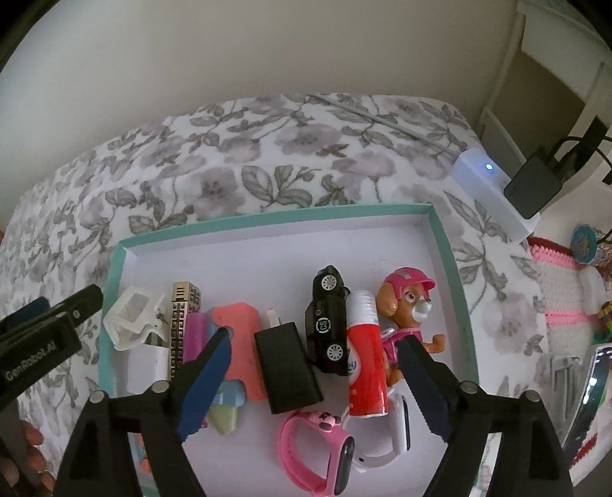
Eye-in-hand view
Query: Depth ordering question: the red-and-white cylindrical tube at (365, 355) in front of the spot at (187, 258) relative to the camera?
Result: yes
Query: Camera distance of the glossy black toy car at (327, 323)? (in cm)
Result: roughly 14.6 centimeters
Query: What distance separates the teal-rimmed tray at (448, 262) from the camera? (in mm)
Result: roughly 169 millimeters
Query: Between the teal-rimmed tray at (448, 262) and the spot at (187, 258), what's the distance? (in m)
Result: roughly 0.222 meters
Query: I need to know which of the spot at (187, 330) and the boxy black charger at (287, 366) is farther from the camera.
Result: the spot at (187, 330)
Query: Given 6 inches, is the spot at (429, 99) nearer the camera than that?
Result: no
